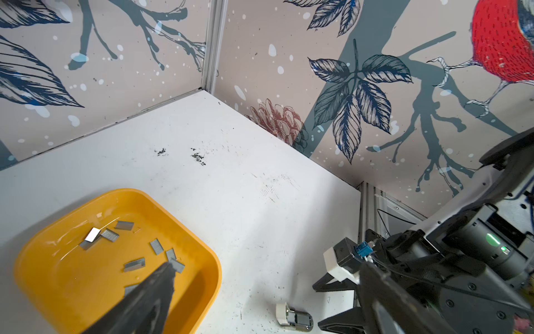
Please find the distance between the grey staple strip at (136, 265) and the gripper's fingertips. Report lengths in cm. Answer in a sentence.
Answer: The distance separating the grey staple strip at (136, 265) from the fingertips is 32.4 centimeters.
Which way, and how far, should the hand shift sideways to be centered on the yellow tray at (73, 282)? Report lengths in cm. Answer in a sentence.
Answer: With respect to the gripper tips, the lateral displacement of the yellow tray at (73, 282) is 28.3 centimeters left.
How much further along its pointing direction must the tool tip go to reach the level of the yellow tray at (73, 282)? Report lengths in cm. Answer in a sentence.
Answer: The along-axis distance from the fingertips to the yellow tray at (73, 282) works out to 11.7 centimeters.
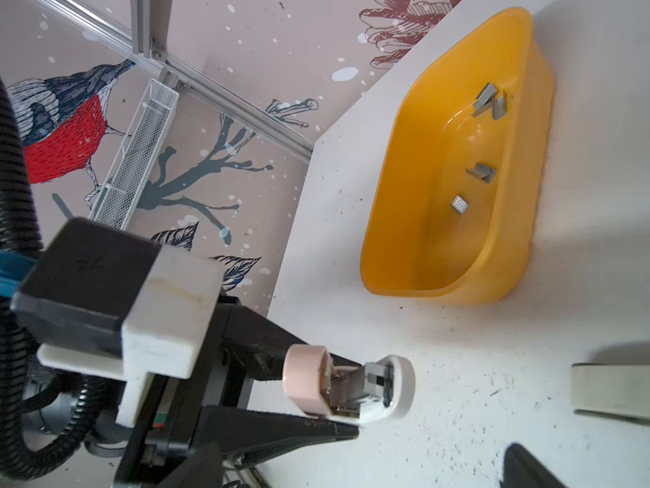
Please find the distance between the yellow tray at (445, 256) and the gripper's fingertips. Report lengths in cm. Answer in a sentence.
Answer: The distance separating the yellow tray at (445, 256) from the fingertips is 26.1 centimeters.
